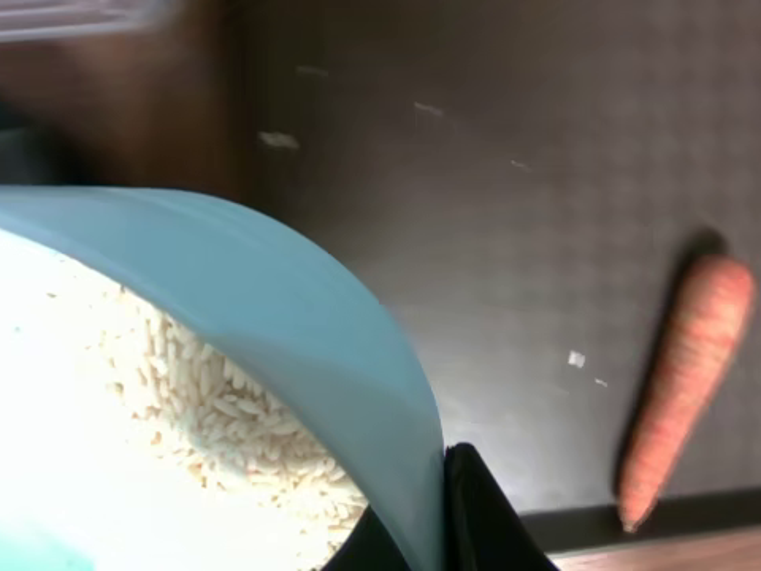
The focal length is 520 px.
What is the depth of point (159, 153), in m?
0.200
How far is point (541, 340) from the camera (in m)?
0.227
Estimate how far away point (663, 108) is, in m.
0.214
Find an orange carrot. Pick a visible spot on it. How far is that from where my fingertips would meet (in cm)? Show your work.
Where the fingertips would meet: pixel (428, 468), depth ≈ 9.5 cm
Orange carrot: pixel (712, 306), depth ≈ 20.2 cm
Forward = object depth - fingertip depth = 20.2 - 9.5 = 10.7 cm
Right of the fingertips ≈ 11.1 cm
Down from the fingertips ≈ -2.6 cm
Straight-line distance = √(forward² + right² + down²) = √(10.7² + 11.1² + (-2.6)²) = 15.6 cm
